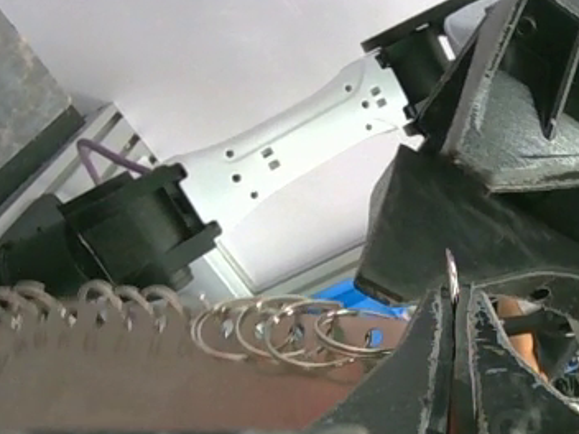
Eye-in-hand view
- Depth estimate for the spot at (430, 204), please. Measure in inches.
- The camera is 7.8 in from the spot at (430, 204).
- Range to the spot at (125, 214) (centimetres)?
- It's about 50.9 cm away.
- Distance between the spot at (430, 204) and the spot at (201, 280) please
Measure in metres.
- Straight line: 0.654 m.
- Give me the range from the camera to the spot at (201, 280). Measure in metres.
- Close to 0.835 m.
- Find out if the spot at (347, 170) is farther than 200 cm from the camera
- No.
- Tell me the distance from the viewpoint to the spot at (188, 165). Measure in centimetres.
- Depth: 52.1 cm.
